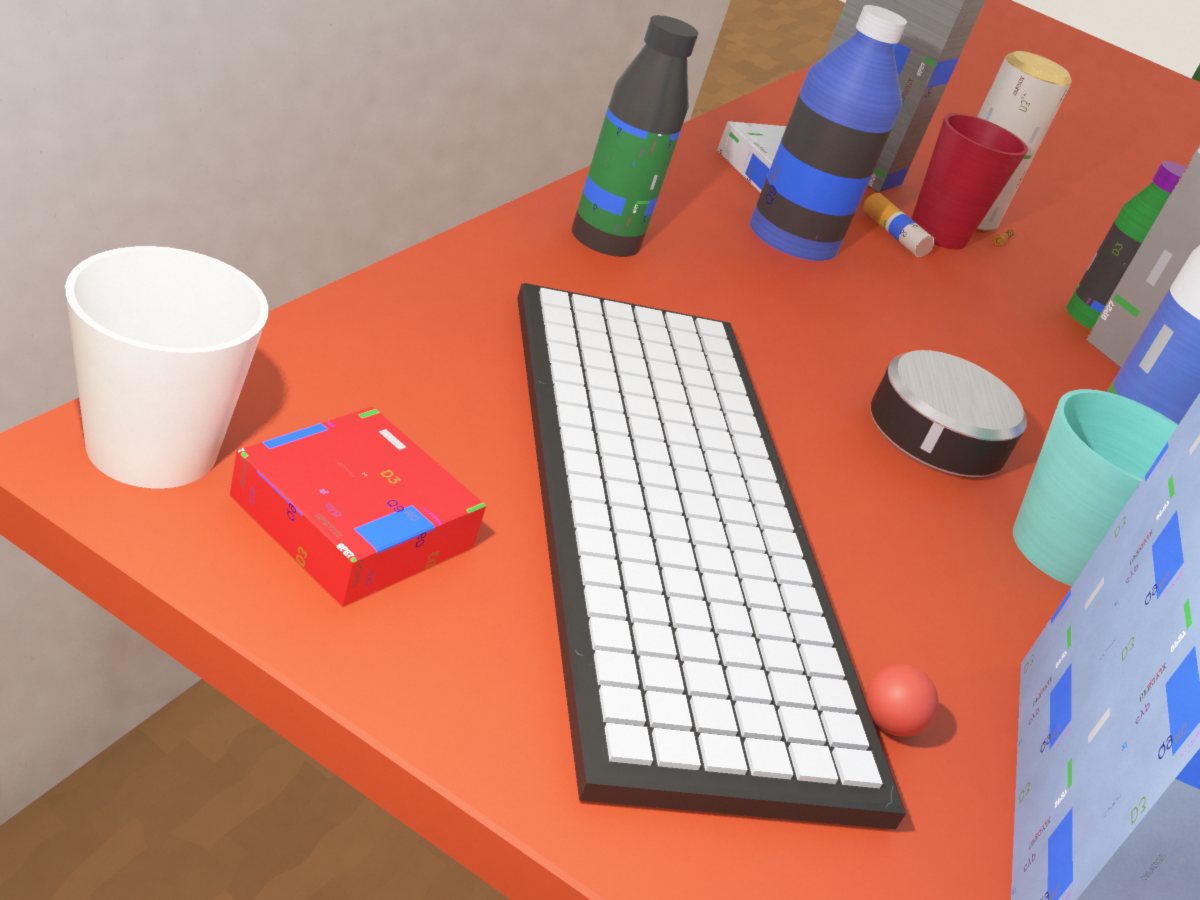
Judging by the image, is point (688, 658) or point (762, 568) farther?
point (762, 568)

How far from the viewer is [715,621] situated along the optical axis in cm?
56.9

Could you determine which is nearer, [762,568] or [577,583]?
[577,583]

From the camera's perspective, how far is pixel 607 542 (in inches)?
23.23

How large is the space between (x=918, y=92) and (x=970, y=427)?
15.72 inches

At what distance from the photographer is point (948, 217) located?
39.62 inches

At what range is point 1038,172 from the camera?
123.6 centimetres

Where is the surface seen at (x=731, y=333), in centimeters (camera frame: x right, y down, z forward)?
(7.8, -6.9, 78.5)

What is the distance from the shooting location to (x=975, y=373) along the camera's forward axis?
30.94 inches

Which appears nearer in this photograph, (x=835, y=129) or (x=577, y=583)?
(x=577, y=583)

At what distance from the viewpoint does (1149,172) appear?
4.388ft

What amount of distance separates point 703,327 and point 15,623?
799 mm

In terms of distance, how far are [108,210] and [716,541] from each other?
0.677 metres

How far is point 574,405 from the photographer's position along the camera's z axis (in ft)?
2.209

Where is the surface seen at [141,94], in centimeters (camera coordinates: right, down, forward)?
(-35.6, -27.6, 103.0)

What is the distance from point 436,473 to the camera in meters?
0.580

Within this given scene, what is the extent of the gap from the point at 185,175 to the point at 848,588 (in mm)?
737
